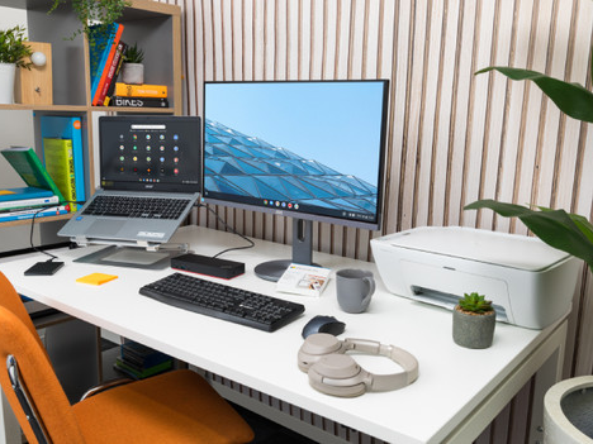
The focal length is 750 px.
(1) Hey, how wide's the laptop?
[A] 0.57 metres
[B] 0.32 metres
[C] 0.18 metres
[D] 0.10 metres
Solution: B
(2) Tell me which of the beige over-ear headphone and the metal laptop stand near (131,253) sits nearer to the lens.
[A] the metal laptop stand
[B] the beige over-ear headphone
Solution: B
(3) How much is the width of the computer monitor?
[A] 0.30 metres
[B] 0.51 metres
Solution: B
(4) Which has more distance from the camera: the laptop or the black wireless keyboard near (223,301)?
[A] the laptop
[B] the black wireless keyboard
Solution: A
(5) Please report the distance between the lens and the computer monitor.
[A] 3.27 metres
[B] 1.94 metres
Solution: B
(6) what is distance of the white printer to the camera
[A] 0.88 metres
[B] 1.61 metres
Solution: B
